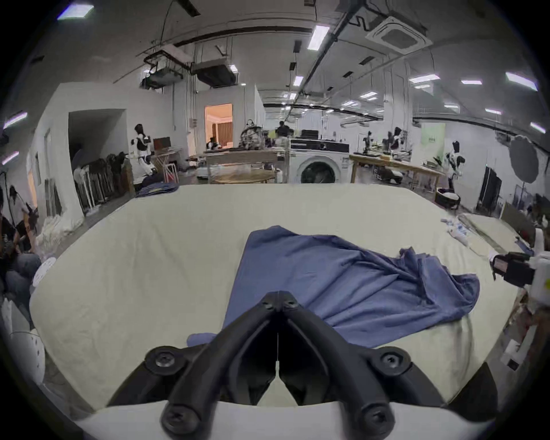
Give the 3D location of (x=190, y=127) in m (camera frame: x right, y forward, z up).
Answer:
(-3.078, 4.791, 3.393)

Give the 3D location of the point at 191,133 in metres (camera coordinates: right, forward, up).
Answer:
(-3.063, 4.889, 3.181)

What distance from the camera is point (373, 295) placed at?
27.9cm

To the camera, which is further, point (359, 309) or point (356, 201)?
point (356, 201)

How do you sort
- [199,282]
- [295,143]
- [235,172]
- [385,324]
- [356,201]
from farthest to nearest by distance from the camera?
[235,172] → [295,143] → [356,201] → [199,282] → [385,324]

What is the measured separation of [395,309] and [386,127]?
7228mm

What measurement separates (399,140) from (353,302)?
4.61 metres

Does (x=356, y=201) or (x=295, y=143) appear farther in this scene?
(x=295, y=143)

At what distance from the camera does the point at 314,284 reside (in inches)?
12.44

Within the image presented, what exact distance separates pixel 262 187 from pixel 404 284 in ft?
2.67

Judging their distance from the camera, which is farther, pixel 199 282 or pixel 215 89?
pixel 215 89

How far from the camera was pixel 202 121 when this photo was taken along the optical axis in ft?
16.76

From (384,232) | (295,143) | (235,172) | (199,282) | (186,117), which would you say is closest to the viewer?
(199,282)

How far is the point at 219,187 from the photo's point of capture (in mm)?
923

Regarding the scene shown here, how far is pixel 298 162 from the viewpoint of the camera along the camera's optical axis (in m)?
1.42

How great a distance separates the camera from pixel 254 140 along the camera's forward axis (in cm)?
149.5

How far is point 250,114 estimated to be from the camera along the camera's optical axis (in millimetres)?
5167

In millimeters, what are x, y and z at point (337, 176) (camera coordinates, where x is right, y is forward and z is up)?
(606, 1495, 430)

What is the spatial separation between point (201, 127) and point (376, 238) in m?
6.76

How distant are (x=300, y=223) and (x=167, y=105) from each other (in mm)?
6618

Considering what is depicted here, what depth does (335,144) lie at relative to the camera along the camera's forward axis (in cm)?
133.5

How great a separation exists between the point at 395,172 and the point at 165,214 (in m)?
4.72

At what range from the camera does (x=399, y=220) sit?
55.9cm
